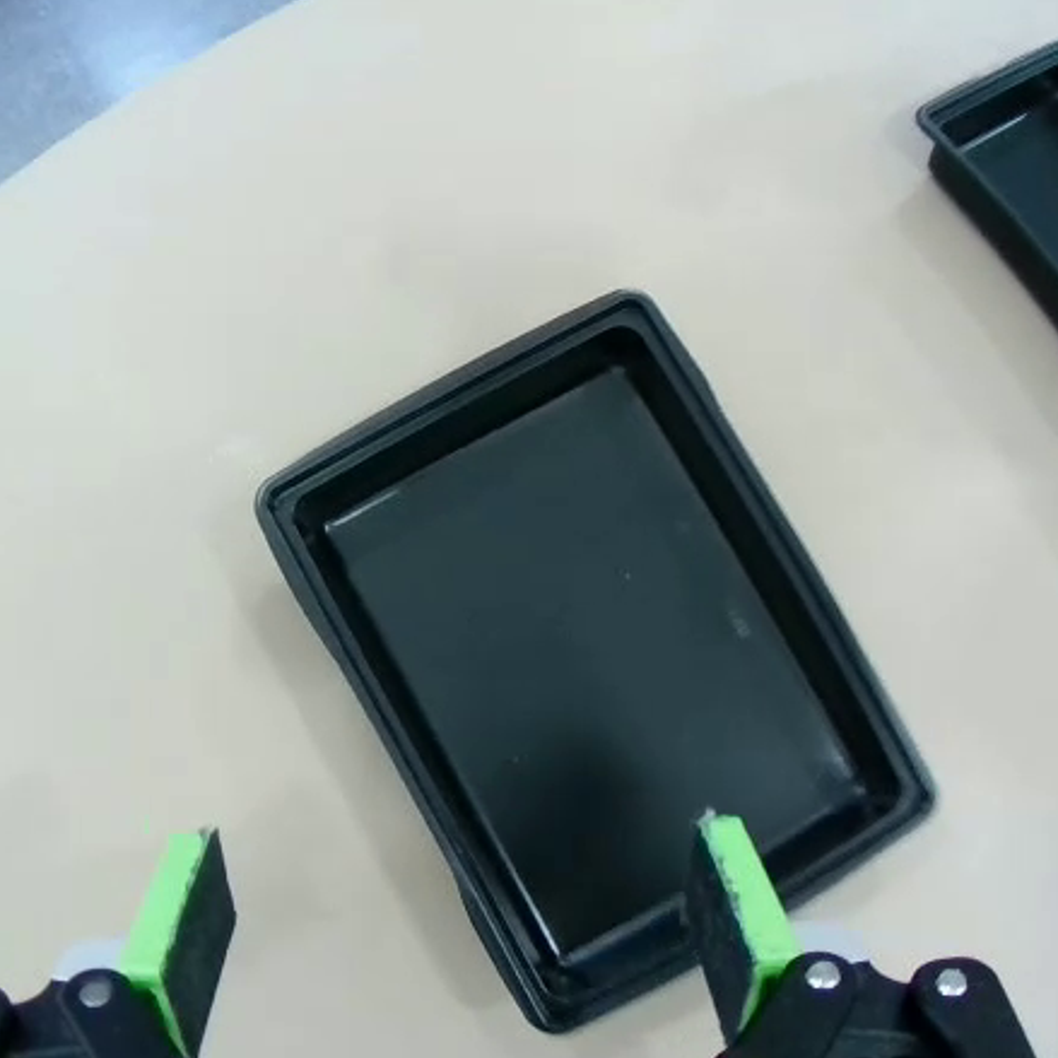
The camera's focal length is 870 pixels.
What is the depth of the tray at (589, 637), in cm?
25.8
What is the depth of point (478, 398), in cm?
26.4
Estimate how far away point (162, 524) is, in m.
0.29
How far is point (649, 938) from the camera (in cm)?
24.7
